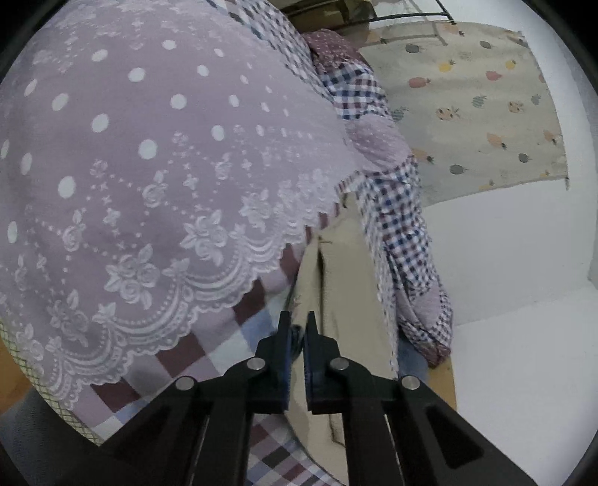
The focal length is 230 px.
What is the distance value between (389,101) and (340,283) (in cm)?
136.2

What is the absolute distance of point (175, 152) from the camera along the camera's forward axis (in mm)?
90

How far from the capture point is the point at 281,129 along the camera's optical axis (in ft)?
0.559

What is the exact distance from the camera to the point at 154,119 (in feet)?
0.259

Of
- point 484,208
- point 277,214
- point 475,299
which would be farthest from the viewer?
point 475,299

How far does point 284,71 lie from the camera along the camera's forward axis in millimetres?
250

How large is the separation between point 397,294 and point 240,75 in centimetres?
111.9

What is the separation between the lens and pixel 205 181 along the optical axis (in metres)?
0.106

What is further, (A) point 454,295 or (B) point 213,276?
(A) point 454,295

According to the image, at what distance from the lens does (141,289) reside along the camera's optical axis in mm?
85

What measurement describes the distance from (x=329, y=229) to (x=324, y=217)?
1.7 centimetres

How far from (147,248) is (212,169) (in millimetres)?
52

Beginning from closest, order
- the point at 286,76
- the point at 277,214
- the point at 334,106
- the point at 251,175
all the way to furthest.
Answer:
1. the point at 251,175
2. the point at 277,214
3. the point at 286,76
4. the point at 334,106

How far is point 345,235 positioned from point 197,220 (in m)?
0.184

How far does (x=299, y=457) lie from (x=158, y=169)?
260mm

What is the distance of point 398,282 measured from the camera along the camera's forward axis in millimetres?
1007

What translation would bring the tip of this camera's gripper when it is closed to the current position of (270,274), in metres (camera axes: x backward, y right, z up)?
(-0.016, -0.015, 0.026)

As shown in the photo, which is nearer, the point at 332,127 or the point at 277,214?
the point at 277,214

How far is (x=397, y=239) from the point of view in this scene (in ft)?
3.079

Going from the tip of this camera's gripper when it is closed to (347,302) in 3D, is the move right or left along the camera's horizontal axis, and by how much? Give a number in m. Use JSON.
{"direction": "right", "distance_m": 0.053}

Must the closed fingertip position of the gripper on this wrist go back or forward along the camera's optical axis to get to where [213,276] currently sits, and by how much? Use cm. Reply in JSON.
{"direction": "back", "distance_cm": 1.9}

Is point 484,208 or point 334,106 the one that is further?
point 484,208

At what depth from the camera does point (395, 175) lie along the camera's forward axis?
0.799 m

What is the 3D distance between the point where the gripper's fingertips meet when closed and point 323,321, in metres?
0.060

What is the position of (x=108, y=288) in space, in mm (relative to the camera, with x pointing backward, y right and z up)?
(-74, -79, -12)

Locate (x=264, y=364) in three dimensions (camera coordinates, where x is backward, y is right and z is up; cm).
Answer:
(-8.3, -1.2, -4.0)

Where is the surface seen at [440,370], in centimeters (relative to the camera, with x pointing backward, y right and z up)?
(-124.5, 102.9, -77.3)
